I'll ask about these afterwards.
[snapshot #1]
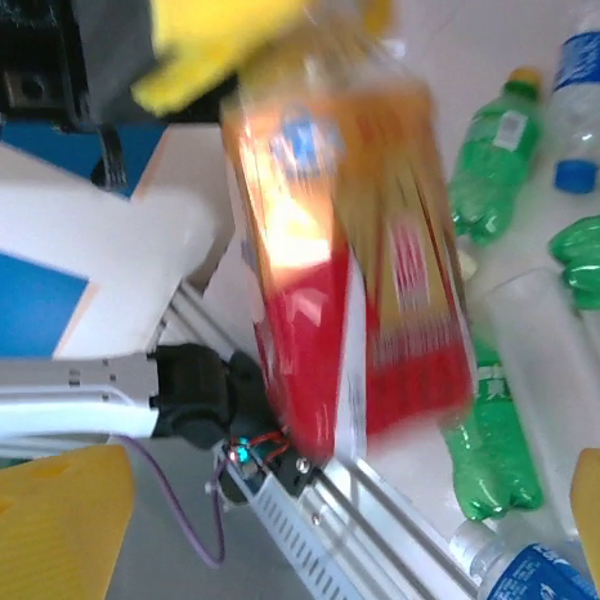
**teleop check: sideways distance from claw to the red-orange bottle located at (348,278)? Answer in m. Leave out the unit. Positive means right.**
-0.001

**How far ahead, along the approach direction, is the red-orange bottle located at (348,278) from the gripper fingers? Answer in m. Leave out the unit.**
0.042

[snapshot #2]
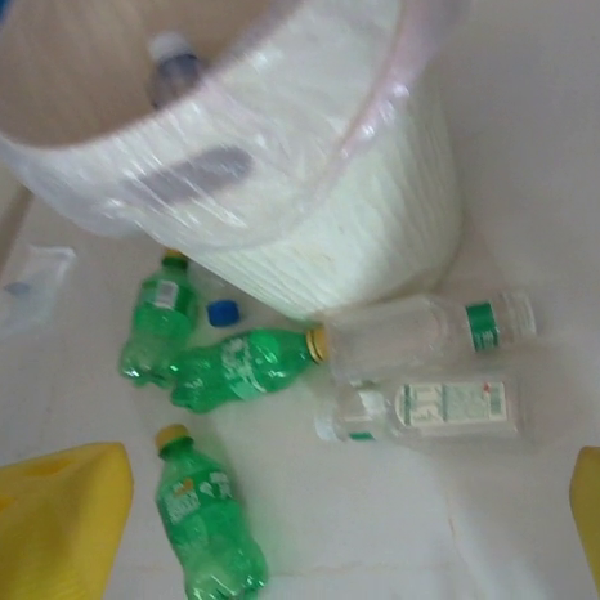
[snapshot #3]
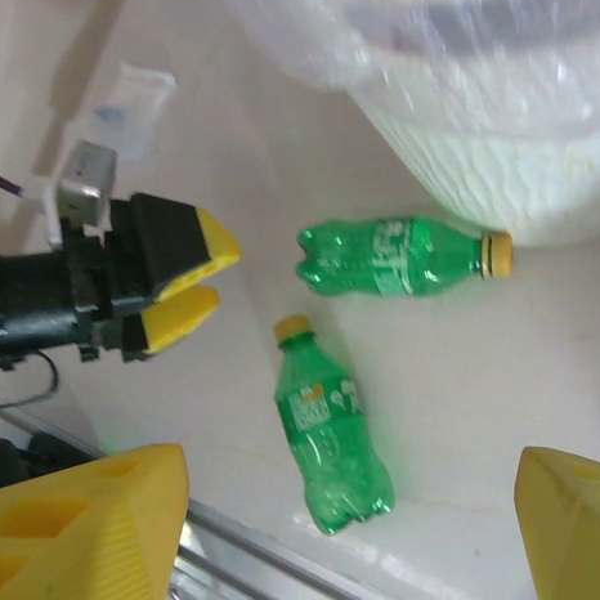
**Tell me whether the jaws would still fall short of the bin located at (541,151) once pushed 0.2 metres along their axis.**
No

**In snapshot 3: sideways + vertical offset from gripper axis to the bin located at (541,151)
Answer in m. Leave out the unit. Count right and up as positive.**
0.084, 0.027

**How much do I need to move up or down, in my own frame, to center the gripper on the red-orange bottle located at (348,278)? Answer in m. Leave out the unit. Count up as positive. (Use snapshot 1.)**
0.020

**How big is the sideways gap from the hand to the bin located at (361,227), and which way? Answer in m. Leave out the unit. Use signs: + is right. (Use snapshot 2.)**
0.007

